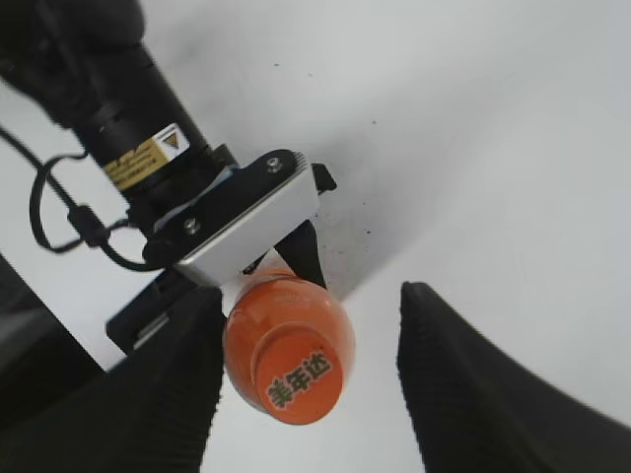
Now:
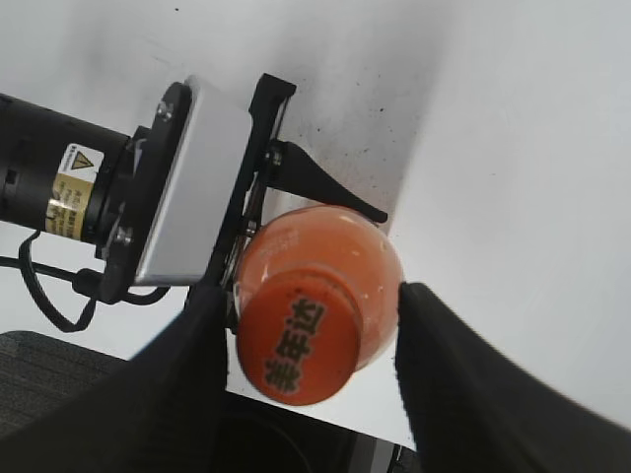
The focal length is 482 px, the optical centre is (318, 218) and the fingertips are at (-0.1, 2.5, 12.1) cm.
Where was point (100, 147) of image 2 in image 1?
[189, 139]
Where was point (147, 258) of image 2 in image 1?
[199, 253]
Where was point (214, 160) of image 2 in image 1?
[280, 216]
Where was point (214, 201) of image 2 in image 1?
[260, 241]
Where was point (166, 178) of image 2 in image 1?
[246, 208]
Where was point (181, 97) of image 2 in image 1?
[290, 163]
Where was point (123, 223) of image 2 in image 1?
[198, 214]
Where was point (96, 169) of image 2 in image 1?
[177, 153]
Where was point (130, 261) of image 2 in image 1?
[184, 245]
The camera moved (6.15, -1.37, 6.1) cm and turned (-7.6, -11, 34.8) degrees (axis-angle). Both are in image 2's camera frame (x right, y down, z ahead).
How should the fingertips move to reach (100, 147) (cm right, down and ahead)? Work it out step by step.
In image 1: (189, 139)
Lens distortion: small
Corrected for the turn = (189, 139) rotated by (7.6, 11, -34.8) degrees = (238, 140)
Parallax in x = 238 - 100 = 138 px
Pixels from centre = 238 - 318 = -80 px
Depth = (focal length × move right - pixels from centre × move ahead) / parallax = (482 × 6.15 - (-80) × 6.1) / 138 = (2964.3 - (-488)) / 138 = 3452.3 / 138 = 25.0 cm
Right of the camera = (x - centre x) × depth / focal length = (100 - 318) × 25.0 / 482 = -11.3 cm
Down from the camera = (y - centre y) × depth / focal length = (147 - 218) × 25.0 / 482 = -3.7 cm
Offset = (right, down, depth) - fingertips = (-11.3, -3.7, 25.0) - (-0.1, 2.5, 12.1) = (-11.2, -6.2, 12.9) cm
Between the fingers? no
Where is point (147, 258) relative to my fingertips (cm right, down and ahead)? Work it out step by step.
In image 1: (199, 253)
Lens distortion: small
Corrected for the turn = (199, 253) rotated by (7.6, 11, -34.8) degrees = (310, 225)
Parallax in x = 310 - 147 = 163 px
Pixels from centre = 310 - 318 = -8 px
Depth = (focal length × move right - pixels from centre × move ahead) / parallax = (482 × 6.15 - (-8) × 6.1) / 163 = (2964.3 - (-48.8)) / 163 = 3013.1 / 163 = 18.5 cm
Right of the camera = (x - centre x) × depth / focal length = (147 - 318) × 18.5 / 482 = -6.6 cm
Down from the camera = (y - centre y) × depth / focal length = (258 - 218) × 18.5 / 482 = 1.5 cm
Offset = (right, down, depth) - fingertips = (-6.6, 1.5, 18.5) - (-0.1, 2.5, 12.1) = (-6.5, -1.0, 6.4) cm
Between the fingers? no
